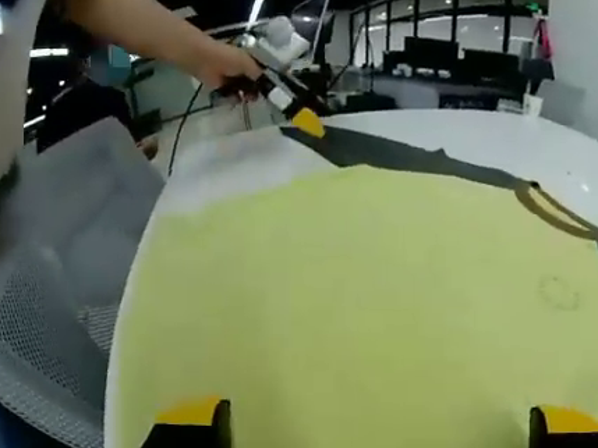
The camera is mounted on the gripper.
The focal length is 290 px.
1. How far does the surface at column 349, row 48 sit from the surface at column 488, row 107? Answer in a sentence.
The 3D distance between the surface at column 488, row 107 and the surface at column 349, row 48 comes to 480.2 cm.
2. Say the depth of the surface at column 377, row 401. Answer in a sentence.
The surface at column 377, row 401 appears at a camera distance of 11.6 cm.
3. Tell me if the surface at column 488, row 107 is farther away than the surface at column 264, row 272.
yes
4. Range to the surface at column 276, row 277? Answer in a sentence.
The surface at column 276, row 277 lies at roughly 20.6 cm from the camera.
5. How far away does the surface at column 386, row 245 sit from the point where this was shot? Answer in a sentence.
The z-distance from the camera to the surface at column 386, row 245 is 21.7 cm.
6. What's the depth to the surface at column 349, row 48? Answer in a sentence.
Measured from the camera, the surface at column 349, row 48 is 570.5 cm away.
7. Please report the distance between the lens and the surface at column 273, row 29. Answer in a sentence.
Looking through the camera, the surface at column 273, row 29 is about 34.6 cm away.
